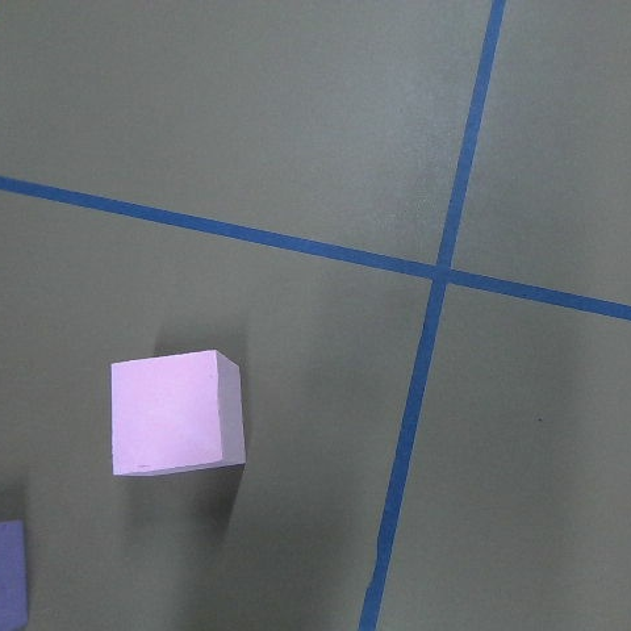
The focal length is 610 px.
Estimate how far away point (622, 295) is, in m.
0.411
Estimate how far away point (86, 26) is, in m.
0.477
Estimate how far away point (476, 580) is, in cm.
36.6
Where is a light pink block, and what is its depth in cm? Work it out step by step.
Position in the image: (175, 401)
Opposite edges: (112, 417), (241, 408)
Apparent span = sqrt((241 - 112)^2 + (417 - 408)^2) = 129 px
Actual span ≈ 7.5 cm
Depth = focal length * actual span / apparent span = 610 * 7.5 / 129 = 35.5 cm
